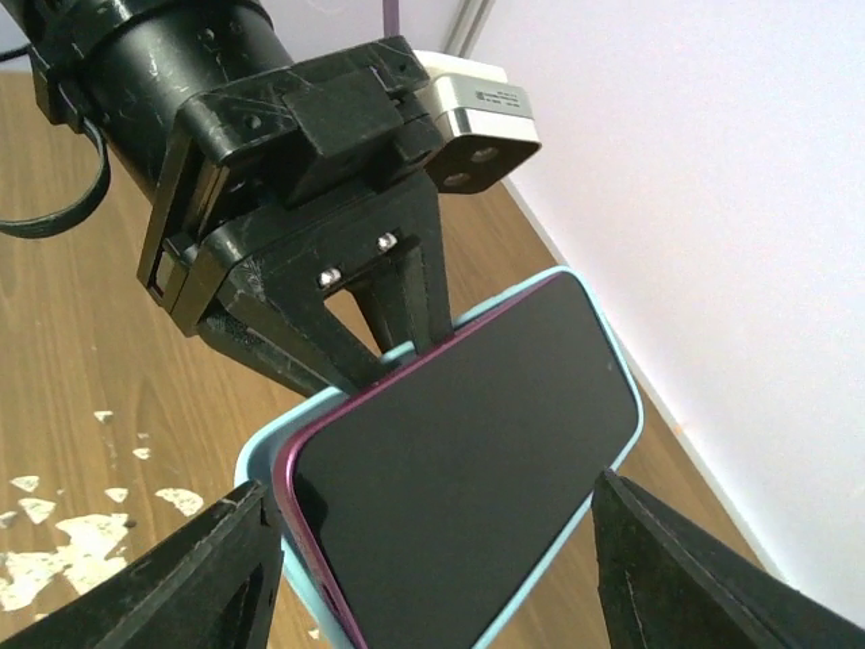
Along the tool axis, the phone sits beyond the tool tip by 4.7 cm.
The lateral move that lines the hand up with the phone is 0.8 cm to the right.
